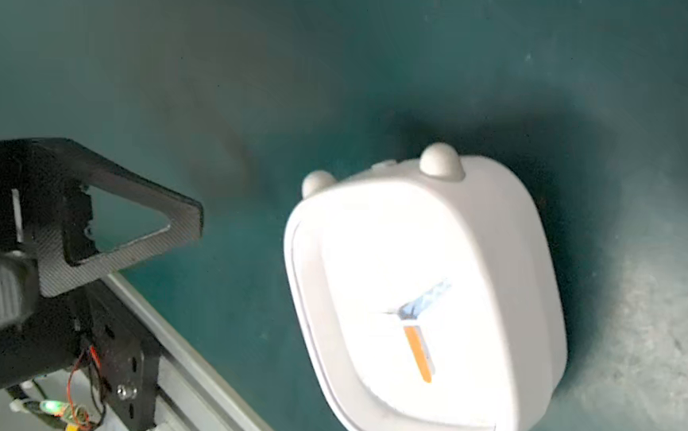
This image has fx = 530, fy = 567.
Between the spot at 210,78 and the spot at 357,227, what's closest to the camera?
a. the spot at 210,78
b. the spot at 357,227
b
I'd like the distance from the camera to the spot at 270,193.
a. 293 mm
b. 136 mm
a
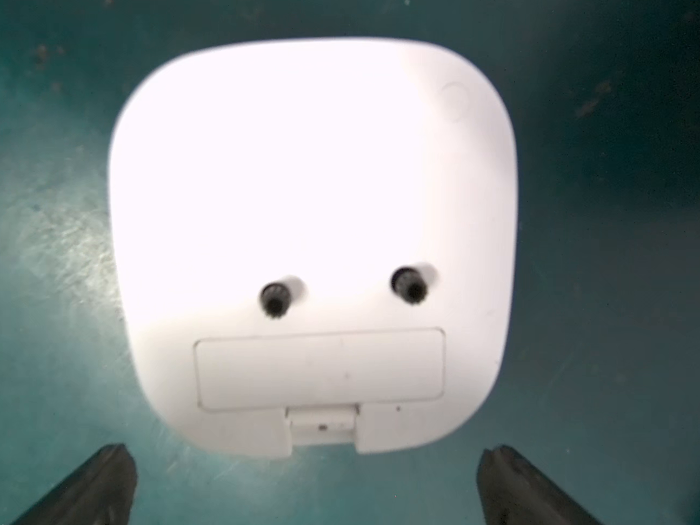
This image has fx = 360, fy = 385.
I'd like the distance from the camera to the spot at 55,21.
a. 97 mm
b. 161 mm
a
